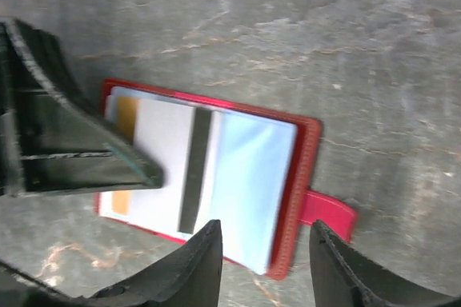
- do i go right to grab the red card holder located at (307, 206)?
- yes
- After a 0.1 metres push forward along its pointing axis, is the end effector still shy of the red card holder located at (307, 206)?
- no
